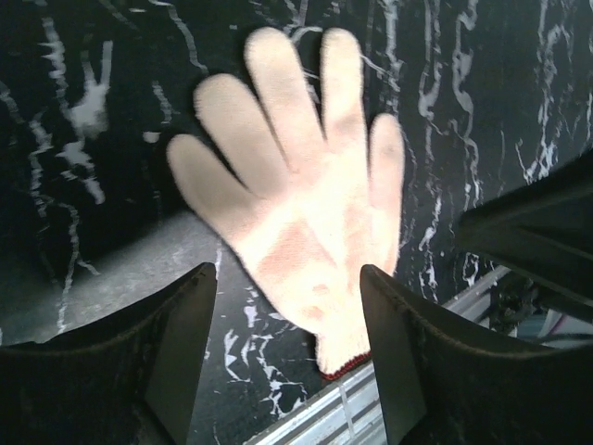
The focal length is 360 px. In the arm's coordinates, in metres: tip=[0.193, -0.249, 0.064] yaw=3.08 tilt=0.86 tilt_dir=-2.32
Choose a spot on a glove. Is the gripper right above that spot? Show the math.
Glove: at (306, 212)
Going straight down, the gripper lands at: (232, 242)
Gap right in the image ≈ 0.045 m
Gap up in the image ≈ 0.011 m
Image right, in the arm's axes = (cos(yaw), sin(yaw)) = (cos(3.08), sin(3.08)) = (-0.998, 0.062)
Image up, in the arm's axes = (-sin(yaw), cos(yaw)) = (-0.062, -0.998)
Move = gap right × image right + gap up × image up = 0.045 × (-0.998, 0.062) + 0.011 × (-0.062, -0.998) = (-0.046, -0.008) m
Goal = tip + move = (0.193, -0.249) + (-0.046, -0.008) = (0.147, -0.257) m
Distance to move = √((-0.046)² + (-0.008)²) = 0.047 m
Lined up (within 0.02 m)? 0.047 ≥ 0.02, so no
